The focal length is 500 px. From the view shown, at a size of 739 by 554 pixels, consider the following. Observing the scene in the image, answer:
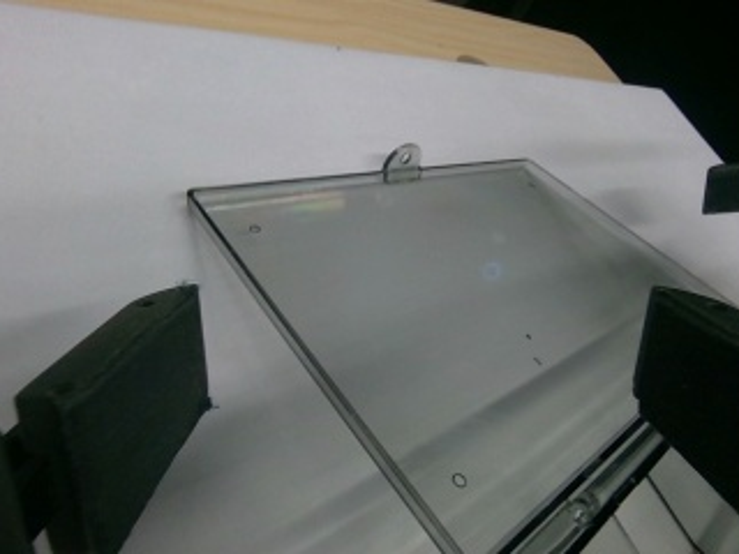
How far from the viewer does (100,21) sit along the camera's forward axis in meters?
0.173

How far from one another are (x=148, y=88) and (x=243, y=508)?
135 mm

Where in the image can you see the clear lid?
(442, 335)

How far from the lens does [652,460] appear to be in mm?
121

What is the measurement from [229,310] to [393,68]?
0.170 metres

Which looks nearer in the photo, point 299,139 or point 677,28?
point 299,139

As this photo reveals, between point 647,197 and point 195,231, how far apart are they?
296 millimetres

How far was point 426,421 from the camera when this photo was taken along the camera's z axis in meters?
0.153

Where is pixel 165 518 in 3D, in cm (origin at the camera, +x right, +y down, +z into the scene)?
(-4.4, 5.2, 10.8)

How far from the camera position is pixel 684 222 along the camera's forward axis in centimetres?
33.4

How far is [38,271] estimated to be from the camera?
0.122 m

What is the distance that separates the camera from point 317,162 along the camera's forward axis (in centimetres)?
19.0

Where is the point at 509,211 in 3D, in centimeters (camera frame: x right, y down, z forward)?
(6.6, -3.1, 23.6)

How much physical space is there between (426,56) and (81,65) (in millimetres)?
226

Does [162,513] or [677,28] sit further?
[677,28]

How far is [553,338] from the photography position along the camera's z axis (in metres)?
0.203

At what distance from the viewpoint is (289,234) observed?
165 millimetres
